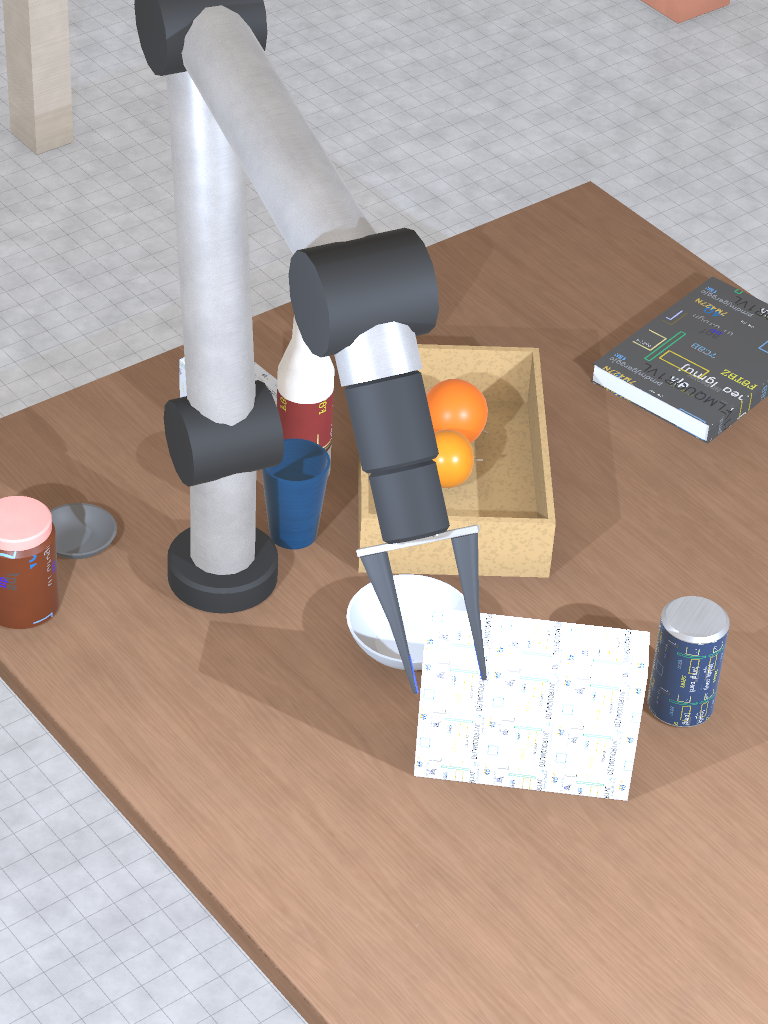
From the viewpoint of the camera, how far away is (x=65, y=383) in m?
4.321

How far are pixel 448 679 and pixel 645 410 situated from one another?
25.42 inches

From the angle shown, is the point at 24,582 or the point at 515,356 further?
the point at 515,356

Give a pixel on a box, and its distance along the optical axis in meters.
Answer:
(531, 704), 2.270 meters

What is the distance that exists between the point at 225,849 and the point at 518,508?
57.5cm

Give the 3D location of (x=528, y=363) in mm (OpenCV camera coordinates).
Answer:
(162, -167, 2758)

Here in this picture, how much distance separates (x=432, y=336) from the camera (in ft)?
9.467

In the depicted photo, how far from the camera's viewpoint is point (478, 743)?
2311 millimetres

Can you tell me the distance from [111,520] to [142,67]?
8.986 ft

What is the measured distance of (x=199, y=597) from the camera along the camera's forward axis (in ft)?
8.188

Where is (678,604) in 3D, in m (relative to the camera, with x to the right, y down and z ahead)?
(0.284, 0.089, 2.372)

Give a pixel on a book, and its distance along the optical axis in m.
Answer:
(695, 361), 2.829 m

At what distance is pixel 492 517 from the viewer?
8.295 feet

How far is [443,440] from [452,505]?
7.2 cm

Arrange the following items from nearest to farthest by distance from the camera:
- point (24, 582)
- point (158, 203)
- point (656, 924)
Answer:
point (656, 924) < point (24, 582) < point (158, 203)

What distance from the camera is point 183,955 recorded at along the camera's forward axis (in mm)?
3372

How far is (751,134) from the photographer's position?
16.581 feet

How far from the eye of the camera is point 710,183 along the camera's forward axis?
4.906m

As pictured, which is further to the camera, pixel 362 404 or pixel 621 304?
pixel 621 304
